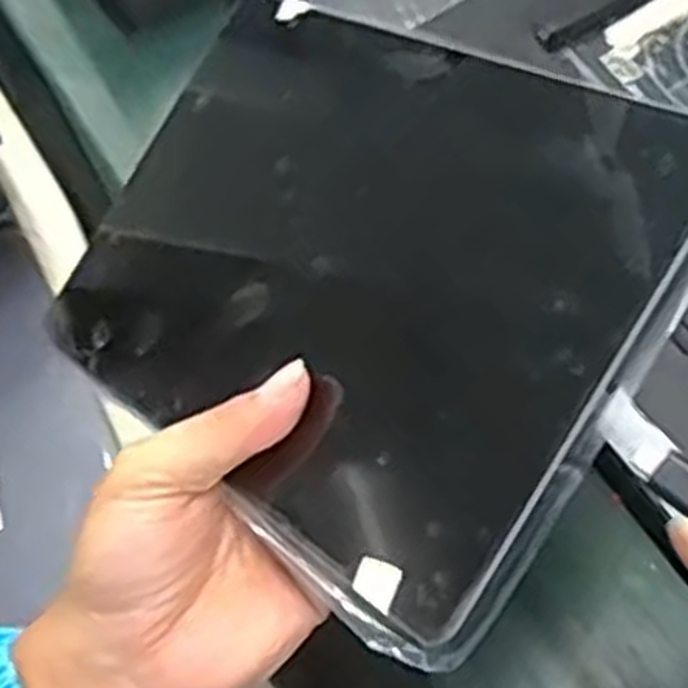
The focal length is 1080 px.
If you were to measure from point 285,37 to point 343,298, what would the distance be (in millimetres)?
127

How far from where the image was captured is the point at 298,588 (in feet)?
1.220

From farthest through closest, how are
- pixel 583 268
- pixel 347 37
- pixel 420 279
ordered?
pixel 347 37 > pixel 420 279 > pixel 583 268

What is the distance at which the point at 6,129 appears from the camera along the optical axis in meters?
0.738

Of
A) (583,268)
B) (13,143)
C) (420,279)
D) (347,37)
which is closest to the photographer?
(583,268)

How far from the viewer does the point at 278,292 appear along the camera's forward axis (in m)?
0.385

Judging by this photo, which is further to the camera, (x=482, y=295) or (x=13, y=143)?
(x=13, y=143)

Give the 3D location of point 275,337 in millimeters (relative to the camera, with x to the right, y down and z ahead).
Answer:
(-23, -2, 380)

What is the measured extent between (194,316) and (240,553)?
0.091 m

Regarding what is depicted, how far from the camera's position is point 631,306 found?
293mm

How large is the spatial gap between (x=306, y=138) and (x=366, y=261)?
0.218 feet

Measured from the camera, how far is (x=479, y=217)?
13.42 inches

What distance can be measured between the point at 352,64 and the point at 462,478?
171 millimetres

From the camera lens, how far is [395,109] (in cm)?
38.2

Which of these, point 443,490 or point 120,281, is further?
point 120,281

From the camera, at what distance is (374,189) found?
37.4 cm

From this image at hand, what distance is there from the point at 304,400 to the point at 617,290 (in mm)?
108

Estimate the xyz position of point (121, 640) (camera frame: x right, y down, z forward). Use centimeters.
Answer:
(-7.1, 9.6, 35.3)

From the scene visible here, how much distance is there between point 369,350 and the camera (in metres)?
0.353

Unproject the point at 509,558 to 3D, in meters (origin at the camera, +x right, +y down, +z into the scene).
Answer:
(0.045, 0.059, 0.290)

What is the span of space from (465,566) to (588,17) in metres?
0.322

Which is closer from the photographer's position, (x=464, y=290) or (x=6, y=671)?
(x=464, y=290)

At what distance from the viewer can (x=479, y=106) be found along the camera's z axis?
1.169 ft
